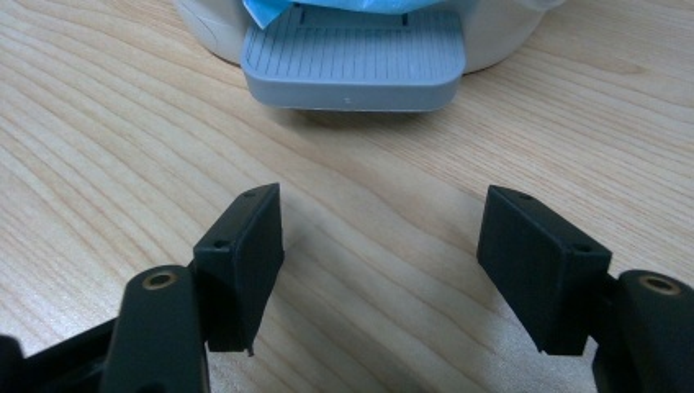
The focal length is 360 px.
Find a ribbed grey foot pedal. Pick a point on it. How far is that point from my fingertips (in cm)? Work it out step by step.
Where the fingertips would meet: pixel (374, 217), depth ≈ 11.2 cm
Ribbed grey foot pedal: pixel (333, 59), depth ≈ 10.7 cm
Forward = object depth - fingertip depth = 10.7 - 11.2 = -0.5 cm
Right of the fingertips ≈ -1.3 cm
Down from the fingertips ≈ -4.8 cm
Distance = sqrt(forward^2 + right^2 + down^2) = sqrt((-0.5)^2 + (-1.3)^2 + (-4.8)^2) = 5.0 cm
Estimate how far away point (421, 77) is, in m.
0.103
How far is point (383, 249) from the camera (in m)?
0.109
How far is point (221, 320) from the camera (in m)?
0.067
